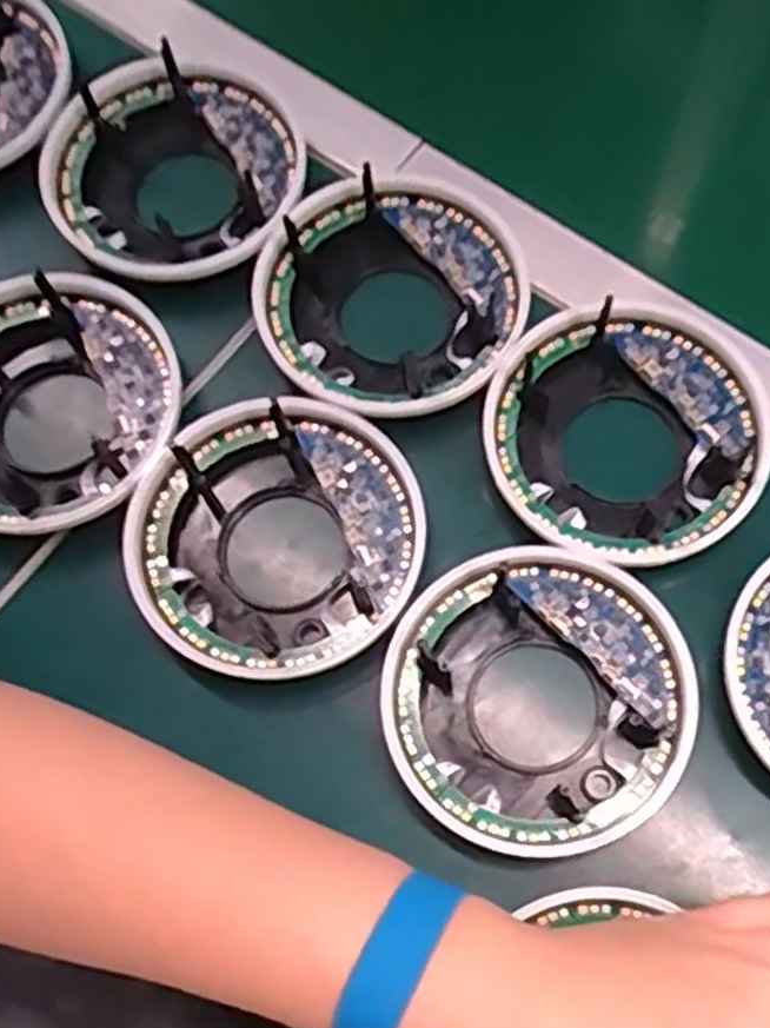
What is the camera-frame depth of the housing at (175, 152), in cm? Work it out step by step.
Edge pixels: (71, 99), (264, 244)
Actual size parallel to the image plane ≈ 12.4 cm
Size in pixels = √((264 − 71)² + (244 − 99)²) = 241 px
Focal length ≈ 910 px
Distance = focal length × actual size / size in pixels = 910 × 12.4 / 241 = 46.8 cm
